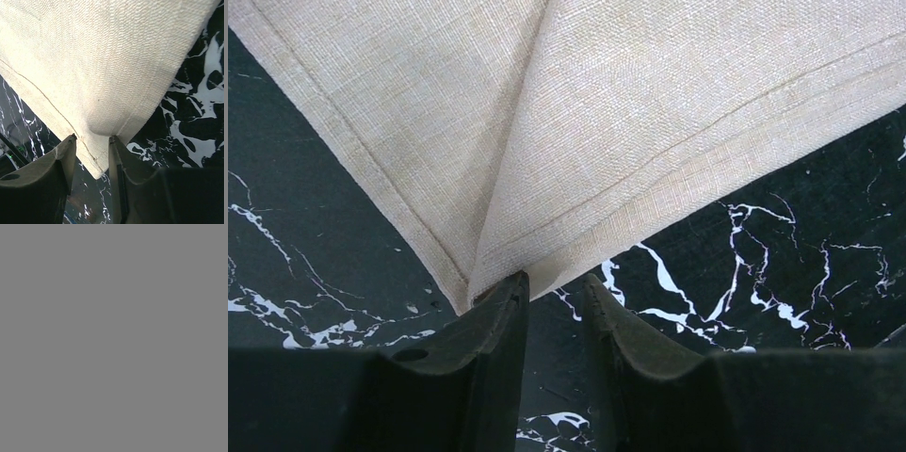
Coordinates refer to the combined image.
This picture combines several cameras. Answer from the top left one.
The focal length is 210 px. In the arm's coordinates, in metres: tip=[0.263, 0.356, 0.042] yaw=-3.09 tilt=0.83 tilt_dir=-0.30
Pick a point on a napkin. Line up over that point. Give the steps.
Napkin: pixel (89, 70)
Spot straight below the gripper: (101, 132)
Error right in the picture ≈ -0.014 m
Error up in the picture ≈ 0.045 m
Picture right, in the arm's axes = (cos(yaw), sin(yaw)) = (cos(-3.09), sin(-3.09)) = (-0.999, -0.052)
Picture up, in the arm's axes = (-sin(yaw), cos(yaw)) = (0.052, -0.999)
Move = error right × picture right + error up × picture up = -0.014 × (-0.999, -0.052) + 0.045 × (0.052, -0.999) = (0.016, -0.044) m
Target = tip + move = (0.263, 0.356) + (0.016, -0.044) = (0.279, 0.312) m
Distance to move = √(0.016² + (-0.044)²) = 0.047 m
Already lined up (within 0.02 m)? 0.047 ≥ 0.02, so no
